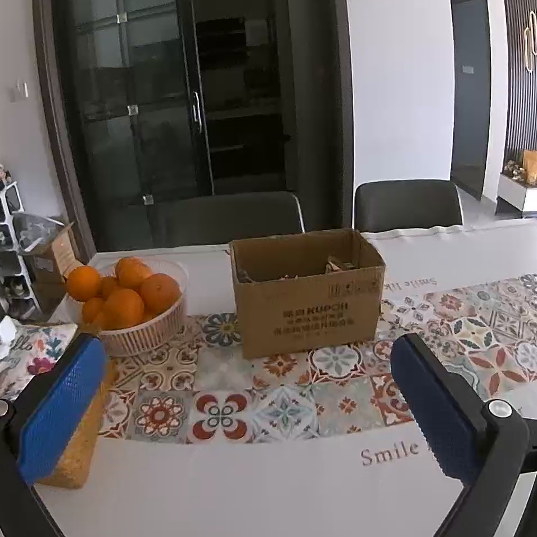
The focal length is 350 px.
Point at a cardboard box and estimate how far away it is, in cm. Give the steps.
Position in the image: (309, 311)
Edge pixels: (235, 300), (382, 280)
Apparent size = sqrt((382 - 235)**2 + (300 - 280)**2) = 148 px
Real size ~ 22.3 cm
Distance = focal length * real size / apparent size = 350 * 22.3 / 148 = 52.7 cm
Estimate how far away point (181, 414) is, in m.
0.455
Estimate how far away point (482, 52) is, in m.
2.319
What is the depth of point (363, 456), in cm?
36.4
